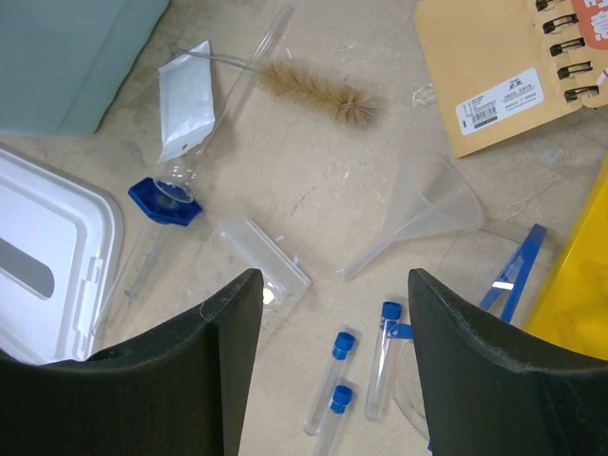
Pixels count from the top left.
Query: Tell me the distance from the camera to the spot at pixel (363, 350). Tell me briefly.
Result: Around 11.4 in.
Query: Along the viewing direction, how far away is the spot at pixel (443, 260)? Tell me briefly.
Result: 10.2 in or so.
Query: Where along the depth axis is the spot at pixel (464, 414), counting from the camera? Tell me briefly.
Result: 3.2 in or so.
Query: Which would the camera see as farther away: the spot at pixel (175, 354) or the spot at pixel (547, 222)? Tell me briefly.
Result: The spot at pixel (547, 222), I'd say.
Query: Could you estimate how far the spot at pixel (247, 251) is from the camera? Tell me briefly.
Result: Roughly 12.4 in from the viewpoint.
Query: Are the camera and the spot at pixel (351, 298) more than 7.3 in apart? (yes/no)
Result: Yes
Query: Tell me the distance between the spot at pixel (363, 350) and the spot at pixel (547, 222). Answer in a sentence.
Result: My estimate is 5.8 in.
